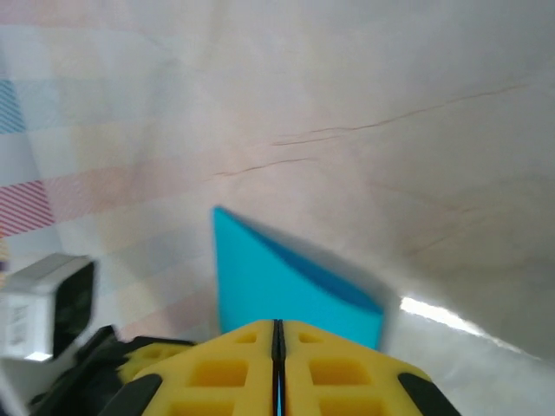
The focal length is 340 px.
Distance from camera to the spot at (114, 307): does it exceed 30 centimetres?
Yes
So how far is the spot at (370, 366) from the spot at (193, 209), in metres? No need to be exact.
Roughly 0.14 metres.
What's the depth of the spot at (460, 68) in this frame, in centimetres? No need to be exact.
It's about 7 centimetres away.
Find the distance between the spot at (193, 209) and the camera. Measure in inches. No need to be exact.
The depth is 7 inches.
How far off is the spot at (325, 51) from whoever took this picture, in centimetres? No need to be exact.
It's 10 centimetres away.
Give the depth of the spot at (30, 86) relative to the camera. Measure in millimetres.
Maybe 420 millimetres.
